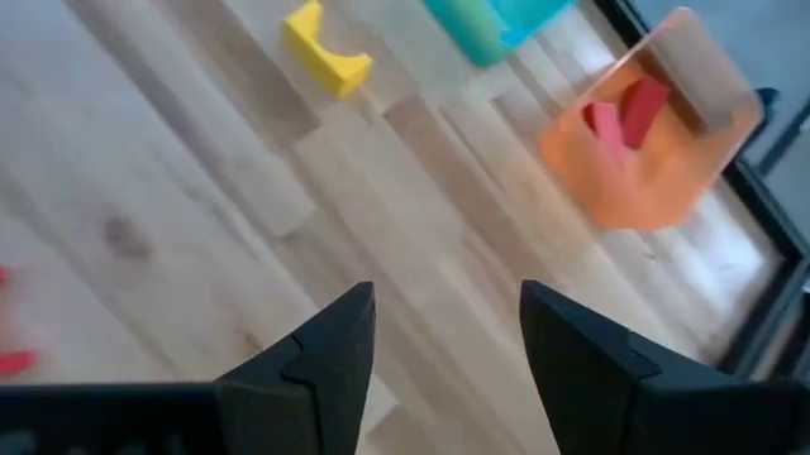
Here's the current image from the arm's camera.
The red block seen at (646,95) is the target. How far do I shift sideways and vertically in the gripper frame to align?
The sideways and vertical offset from the gripper's axis to the red block seen at (646,95) is 21.6 centimeters right and 3.8 centimeters up.
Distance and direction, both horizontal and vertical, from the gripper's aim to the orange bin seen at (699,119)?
Move 28.3 centimeters right and 1.4 centimeters up to align with the orange bin seen at (699,119).
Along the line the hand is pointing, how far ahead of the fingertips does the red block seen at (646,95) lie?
32.6 centimeters along the approach axis.
